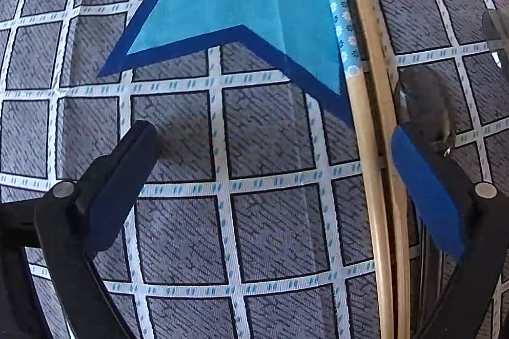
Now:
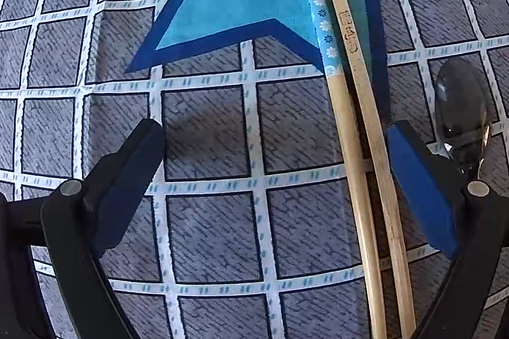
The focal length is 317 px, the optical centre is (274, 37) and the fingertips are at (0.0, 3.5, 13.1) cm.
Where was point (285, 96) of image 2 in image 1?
[251, 101]
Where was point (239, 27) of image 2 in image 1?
[208, 33]
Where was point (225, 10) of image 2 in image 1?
[196, 15]
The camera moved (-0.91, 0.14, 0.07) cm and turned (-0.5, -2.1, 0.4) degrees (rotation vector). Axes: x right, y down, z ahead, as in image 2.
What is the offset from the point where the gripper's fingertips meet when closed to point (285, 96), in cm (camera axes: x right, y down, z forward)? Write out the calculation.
Same point in image 1: (251, 101)
Lens distortion: small
Without the rotation = (251, 101) rotated by (0.5, 2.1, -0.4) degrees = (263, 98)
Shift in x = 263 − 285 = -22 px
Pixels from centre = 263 − 274 = -11 px
Depth = (focal length × move right − pixels from centre × move ahead) / shift = (317 × (-0.91) − (-11) × 0.07) / (-22) = (-288.47 − (-0.77)) / (-22) = -287.7 / (-22) = 13.1 cm
Right of the camera = (x − centre x) × depth / focal length = (285 − 274) × 13.1 / 317 = 0.5 cm
Down from the camera = (y − centre y) × depth / focal length = (96 − 37) × 13.1 / 317 = 2.4 cm
From the fingertips = (right, down, depth) − fingertips = (0.5, 2.4, 13.1) − (0.0, 3.5, 13.1) = (0.5, -1.1, 0.0) cm
Between the fingers? maybe
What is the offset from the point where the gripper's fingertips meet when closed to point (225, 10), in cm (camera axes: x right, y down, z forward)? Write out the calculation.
Same point in image 1: (196, 15)
Lens distortion: too large to triangulate
Estimated depth ≈ 14.2 cm
Right of the camera = (x − centre x) × depth / focal length = (225 − 274) × 14.2 / 317 = -2.2 cm
Down from the camera = (y − centre y) × depth / focal length = (10 − 37) × 14.2 / 317 = -1.2 cm
From the fingertips = (right, down, depth) − fingertips = (-2.2, -1.2, 14.2) − (0.0, 3.5, 13.1) = (-2.2, -4.7, 1.1) cm
Between the fingers? no
